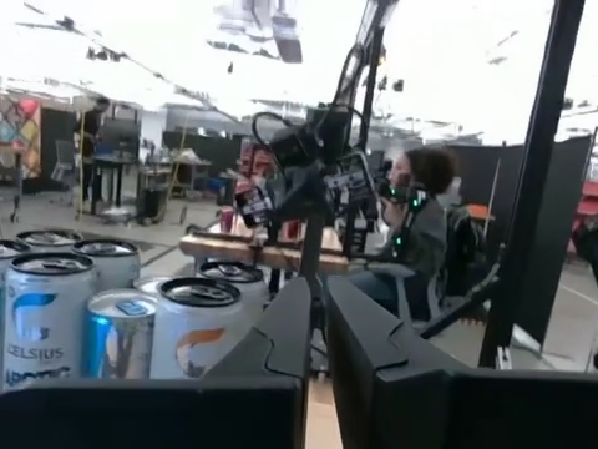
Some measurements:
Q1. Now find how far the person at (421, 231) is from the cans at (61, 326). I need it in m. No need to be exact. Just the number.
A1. 1.9

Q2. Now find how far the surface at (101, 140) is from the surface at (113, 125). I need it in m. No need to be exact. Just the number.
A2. 0.3

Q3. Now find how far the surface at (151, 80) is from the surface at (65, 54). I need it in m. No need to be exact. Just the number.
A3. 1.1

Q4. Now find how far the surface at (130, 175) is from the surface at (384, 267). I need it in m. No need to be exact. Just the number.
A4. 4.6

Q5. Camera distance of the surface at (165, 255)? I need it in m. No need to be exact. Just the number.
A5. 4.5

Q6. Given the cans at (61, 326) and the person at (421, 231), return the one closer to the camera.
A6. cans

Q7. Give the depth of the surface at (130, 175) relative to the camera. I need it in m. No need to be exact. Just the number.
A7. 5.6

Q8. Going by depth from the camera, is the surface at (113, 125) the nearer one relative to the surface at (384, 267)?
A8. no

